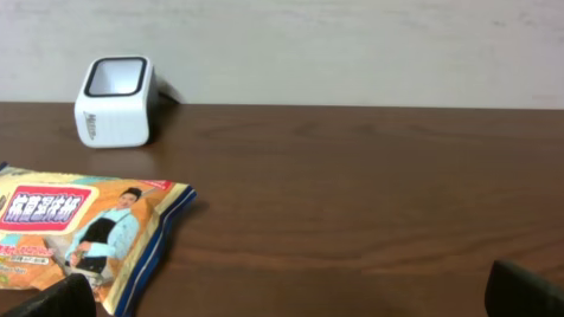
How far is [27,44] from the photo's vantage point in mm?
580

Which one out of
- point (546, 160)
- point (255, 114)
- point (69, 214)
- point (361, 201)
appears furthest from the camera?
point (255, 114)

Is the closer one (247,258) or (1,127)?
(247,258)

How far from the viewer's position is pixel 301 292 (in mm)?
301

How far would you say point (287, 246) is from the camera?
34.4 cm

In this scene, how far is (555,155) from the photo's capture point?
0.48 metres

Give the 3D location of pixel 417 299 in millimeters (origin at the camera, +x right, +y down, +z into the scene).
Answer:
(105, 109, 294)

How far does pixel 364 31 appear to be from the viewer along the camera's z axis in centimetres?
55.0

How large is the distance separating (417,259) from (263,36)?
14.90 inches

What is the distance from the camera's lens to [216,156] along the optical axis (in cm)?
48.0

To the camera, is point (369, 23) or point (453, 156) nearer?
point (453, 156)

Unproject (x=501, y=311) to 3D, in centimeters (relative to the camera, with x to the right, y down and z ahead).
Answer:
(4.8, 3.4, 8.3)

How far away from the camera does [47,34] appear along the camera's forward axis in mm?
572

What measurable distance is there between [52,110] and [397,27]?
1.765 ft

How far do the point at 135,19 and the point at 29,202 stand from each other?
1.075 feet

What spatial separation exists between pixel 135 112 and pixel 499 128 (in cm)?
49.8

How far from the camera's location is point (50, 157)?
1.564ft

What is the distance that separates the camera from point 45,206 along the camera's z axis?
1.055ft

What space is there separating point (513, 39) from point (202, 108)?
469 mm

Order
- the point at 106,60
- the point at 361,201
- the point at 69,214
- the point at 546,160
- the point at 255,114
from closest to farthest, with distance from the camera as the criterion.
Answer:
the point at 69,214
the point at 361,201
the point at 546,160
the point at 106,60
the point at 255,114

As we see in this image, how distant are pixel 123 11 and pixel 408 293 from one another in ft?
1.70

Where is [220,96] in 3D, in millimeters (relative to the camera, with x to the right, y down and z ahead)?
(-97, -98, 610)

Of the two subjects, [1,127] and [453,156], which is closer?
[453,156]
